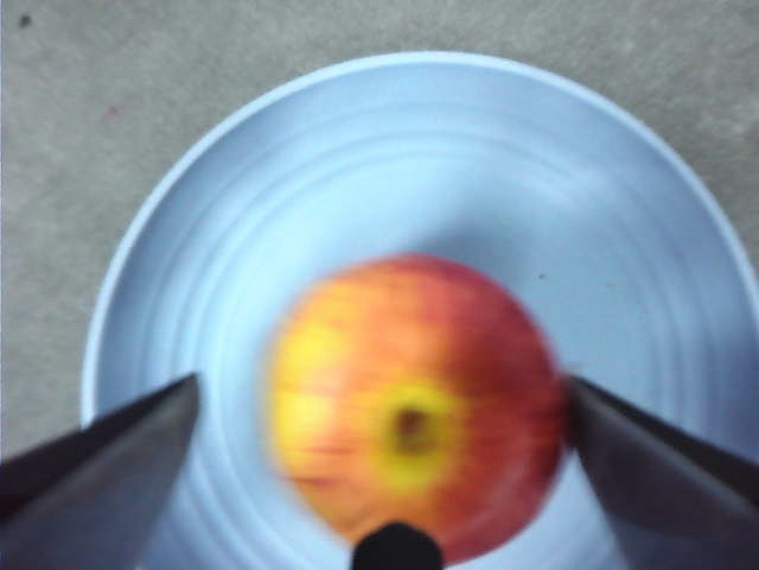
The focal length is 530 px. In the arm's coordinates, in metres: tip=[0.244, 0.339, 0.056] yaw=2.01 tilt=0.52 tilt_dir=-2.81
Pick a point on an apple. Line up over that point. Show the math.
Apple: at (420, 391)
Spot straight below the gripper: (388, 386)
Offset right in the picture ≈ 0.004 m
Offset up in the picture ≈ 0.000 m
Picture right, in the arm's axes = (cos(yaw), sin(yaw)) = (cos(2.01), sin(2.01)) = (-0.425, 0.905)
Picture up, in the arm's axes = (-sin(yaw), cos(yaw)) = (-0.905, -0.425)
Move = offset right · picture right + offset up · picture up = 0.004 · (-0.425, 0.905) + 0.000 · (-0.905, -0.425) = (-0.002, 0.004) m
New position = tip + move = (0.244, 0.339) + (-0.002, 0.004) = (0.242, 0.343) m
Distance to move = √((-0.002)² + 0.004²) = 0.004 m
Lined up before moving (within 0.02 m)? 0.004 < 0.02, so yes
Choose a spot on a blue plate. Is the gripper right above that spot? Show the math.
Blue plate: at (489, 163)
Spot straight below the gripper: (388, 386)
Offset right in the picture ≈ 0.034 m
Offset up in the picture ≈ 0.073 m
Picture right, in the arm's axes = (cos(yaw), sin(yaw)) = (cos(2.01), sin(2.01)) = (-0.425, 0.905)
Picture up, in the arm's axes = (-sin(yaw), cos(yaw)) = (-0.905, -0.425)
Move = offset right · picture right + offset up · picture up = 0.034 · (-0.425, 0.905) + 0.073 · (-0.905, -0.425) = (-0.081, 0.000) m
New position = tip + move = (0.244, 0.339) + (-0.081, 0.000) = (0.163, 0.339) m
Distance to move = √((-0.081)² + 0.000²) = 0.081 m
Lined up (within 0.02 m)? 0.081 ≥ 0.02, so no
